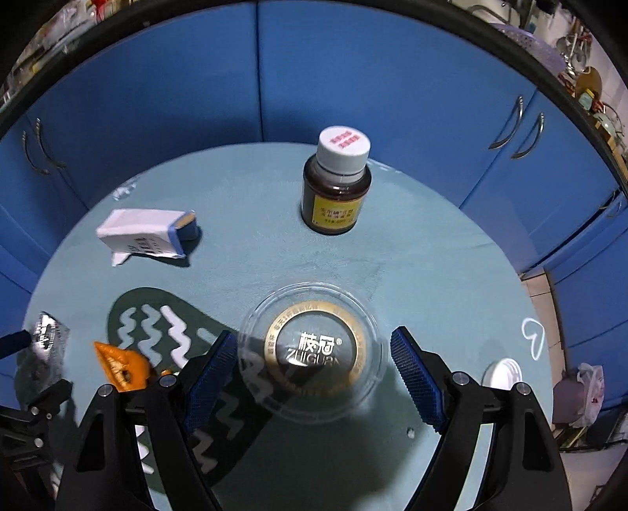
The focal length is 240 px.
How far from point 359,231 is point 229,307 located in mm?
105

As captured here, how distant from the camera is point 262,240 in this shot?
0.535 ft

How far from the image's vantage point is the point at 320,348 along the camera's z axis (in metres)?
0.133

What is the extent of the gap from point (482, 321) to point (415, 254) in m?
0.075

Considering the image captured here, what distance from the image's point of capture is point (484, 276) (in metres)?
0.167

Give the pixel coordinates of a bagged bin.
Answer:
[590,393]

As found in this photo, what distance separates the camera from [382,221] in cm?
18.0

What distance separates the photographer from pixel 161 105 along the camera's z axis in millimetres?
188

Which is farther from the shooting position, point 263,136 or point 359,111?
point 263,136

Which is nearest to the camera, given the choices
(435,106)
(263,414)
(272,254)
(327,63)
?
(263,414)

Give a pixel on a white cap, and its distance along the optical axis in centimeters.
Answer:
[504,373], 12.0 centimeters

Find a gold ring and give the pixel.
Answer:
(314, 349)

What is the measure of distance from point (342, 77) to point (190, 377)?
0.281 metres

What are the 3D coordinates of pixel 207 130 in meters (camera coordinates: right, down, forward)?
(-0.128, -0.165, 0.238)

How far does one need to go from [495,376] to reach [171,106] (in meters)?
0.397

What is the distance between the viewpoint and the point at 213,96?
198mm

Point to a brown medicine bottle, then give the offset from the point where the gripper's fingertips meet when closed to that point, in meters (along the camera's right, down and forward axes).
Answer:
(336,188), offset (0.011, -0.080, 0.001)

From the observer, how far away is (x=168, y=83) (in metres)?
0.167

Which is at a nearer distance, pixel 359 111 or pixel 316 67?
pixel 316 67

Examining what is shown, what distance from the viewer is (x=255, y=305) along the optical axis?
0.142m

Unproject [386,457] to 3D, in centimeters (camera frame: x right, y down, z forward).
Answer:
(4.3, 11.1, 10.4)
